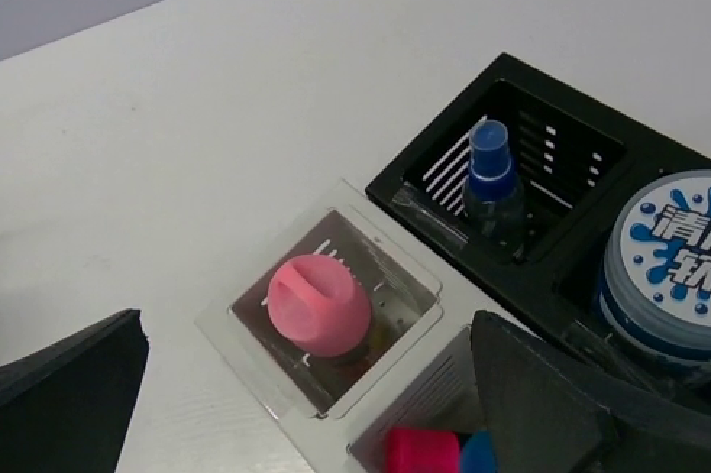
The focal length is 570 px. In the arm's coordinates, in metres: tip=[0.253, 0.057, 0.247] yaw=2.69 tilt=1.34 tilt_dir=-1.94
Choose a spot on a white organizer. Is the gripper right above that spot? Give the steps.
White organizer: at (429, 386)
Going straight down, the gripper lands at: (398, 405)
Error right in the image ≈ 0.011 m
Error up in the image ≈ 0.011 m
Image right, in the arm's axes = (cos(yaw), sin(yaw)) = (cos(2.69), sin(2.69)) = (-0.900, 0.436)
Image up, in the arm's axes = (-sin(yaw), cos(yaw)) = (-0.436, -0.900)
Move = error right × image right + error up × image up = 0.011 × (-0.900, 0.436) + 0.011 × (-0.436, -0.900) = (-0.015, -0.005) m
Target = tip + move = (0.253, 0.057) + (-0.015, -0.005) = (0.238, 0.052) m
Length of the move = √((-0.015)² + (-0.005)²) = 0.016 m
Lined up (within 0.02 m)? 0.016 < 0.02, so yes
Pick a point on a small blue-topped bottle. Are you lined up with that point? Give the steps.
Small blue-topped bottle: at (494, 191)
Going straight down, the gripper lands at: (398, 405)
Error right in the image ≈ 0.052 m
Error up in the image ≈ 0.100 m
Image right, in the arm's axes = (cos(yaw), sin(yaw)) = (cos(2.69), sin(2.69)) = (-0.900, 0.436)
Image up, in the arm's axes = (-sin(yaw), cos(yaw)) = (-0.436, -0.900)
Move = error right × image right + error up × image up = 0.052 × (-0.900, 0.436) + 0.100 × (-0.436, -0.900) = (-0.090, -0.067) m
Target = tip + move = (0.253, 0.057) + (-0.090, -0.067) = (0.163, -0.010) m
Length of the move = √((-0.090)² + (-0.067)²) = 0.112 m
Lined up (within 0.02 m)? 0.112 ≥ 0.02, so no
